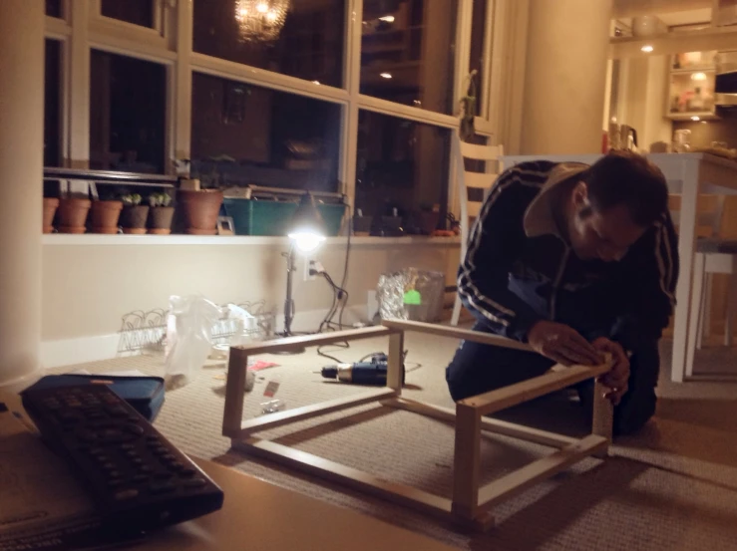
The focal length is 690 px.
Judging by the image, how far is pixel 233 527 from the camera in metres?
0.38

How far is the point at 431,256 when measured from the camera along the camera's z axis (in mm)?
3648

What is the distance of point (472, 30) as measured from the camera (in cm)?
413

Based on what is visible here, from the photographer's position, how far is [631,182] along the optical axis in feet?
4.01

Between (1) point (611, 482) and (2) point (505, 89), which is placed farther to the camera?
(2) point (505, 89)

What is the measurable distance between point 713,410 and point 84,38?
2.17 m

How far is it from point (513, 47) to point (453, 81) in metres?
0.58

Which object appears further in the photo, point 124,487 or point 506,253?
point 506,253

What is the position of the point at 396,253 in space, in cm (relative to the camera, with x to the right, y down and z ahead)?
(14, -11, 343)

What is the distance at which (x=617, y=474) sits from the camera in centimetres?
134

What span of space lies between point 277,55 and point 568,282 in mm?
1842

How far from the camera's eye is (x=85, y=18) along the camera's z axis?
2.18 metres

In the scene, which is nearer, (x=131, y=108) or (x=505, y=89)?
(x=131, y=108)

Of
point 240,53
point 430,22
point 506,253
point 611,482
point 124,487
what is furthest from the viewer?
point 430,22

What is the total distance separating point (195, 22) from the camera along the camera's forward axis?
2584 mm

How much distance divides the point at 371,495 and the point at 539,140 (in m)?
3.31

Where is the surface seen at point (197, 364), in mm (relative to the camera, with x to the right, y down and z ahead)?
(-496, 258, 2010)

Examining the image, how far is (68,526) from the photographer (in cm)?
36

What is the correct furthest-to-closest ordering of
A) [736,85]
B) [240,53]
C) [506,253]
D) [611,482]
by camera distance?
[736,85] > [240,53] > [506,253] > [611,482]

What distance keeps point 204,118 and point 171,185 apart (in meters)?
0.37

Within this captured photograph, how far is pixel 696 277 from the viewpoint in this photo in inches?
93.4

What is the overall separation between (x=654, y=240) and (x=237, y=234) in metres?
1.62

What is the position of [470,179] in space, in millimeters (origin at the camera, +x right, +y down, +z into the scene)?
(455, -428, 3086)
